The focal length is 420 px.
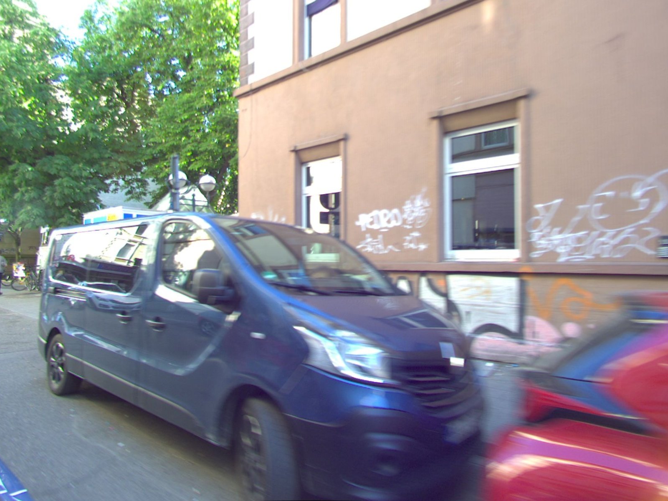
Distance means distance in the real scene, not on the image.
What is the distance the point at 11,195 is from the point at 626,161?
18.4 metres

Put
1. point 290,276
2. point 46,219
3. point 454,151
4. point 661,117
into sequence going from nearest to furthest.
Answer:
point 290,276 < point 661,117 < point 454,151 < point 46,219

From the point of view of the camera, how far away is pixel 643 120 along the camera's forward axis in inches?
189

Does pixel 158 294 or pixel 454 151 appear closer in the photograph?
pixel 158 294

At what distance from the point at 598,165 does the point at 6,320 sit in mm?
13098

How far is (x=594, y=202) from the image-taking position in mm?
5093

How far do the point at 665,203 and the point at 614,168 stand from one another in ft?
2.05

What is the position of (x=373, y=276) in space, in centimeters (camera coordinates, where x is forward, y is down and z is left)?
(377, 23, -35)

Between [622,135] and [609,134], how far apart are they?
0.13 m

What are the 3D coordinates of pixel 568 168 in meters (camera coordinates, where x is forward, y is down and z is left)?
(5.26, -0.98, -2.88)

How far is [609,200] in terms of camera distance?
4981mm

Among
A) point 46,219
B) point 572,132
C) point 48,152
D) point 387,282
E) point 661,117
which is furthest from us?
point 48,152

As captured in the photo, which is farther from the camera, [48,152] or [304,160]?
[48,152]

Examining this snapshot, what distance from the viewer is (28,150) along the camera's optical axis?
14235 mm

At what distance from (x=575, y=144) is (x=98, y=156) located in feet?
55.4

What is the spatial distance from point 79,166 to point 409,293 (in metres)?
16.0

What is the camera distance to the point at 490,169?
5.99 meters

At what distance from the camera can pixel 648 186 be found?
4.77 meters

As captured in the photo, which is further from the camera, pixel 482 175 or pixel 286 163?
pixel 286 163

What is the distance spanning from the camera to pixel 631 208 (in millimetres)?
4866

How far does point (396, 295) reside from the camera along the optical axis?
148 inches

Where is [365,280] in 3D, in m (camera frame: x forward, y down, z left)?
(3.39, 0.24, -0.25)

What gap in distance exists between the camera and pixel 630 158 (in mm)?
4881
